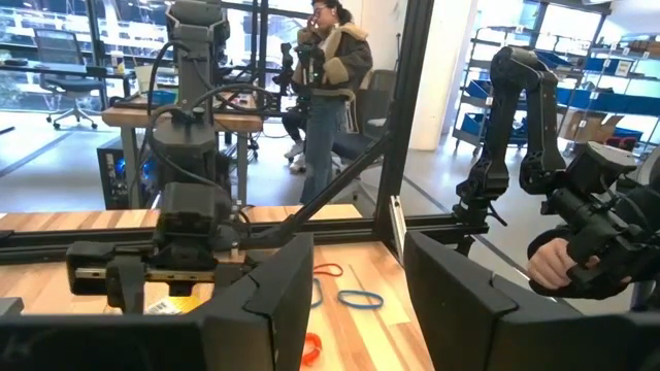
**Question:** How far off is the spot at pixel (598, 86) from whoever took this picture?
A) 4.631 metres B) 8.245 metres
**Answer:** A

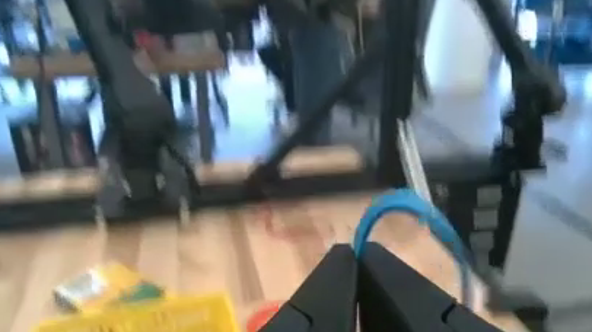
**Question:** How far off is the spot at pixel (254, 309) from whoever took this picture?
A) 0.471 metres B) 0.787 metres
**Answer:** A

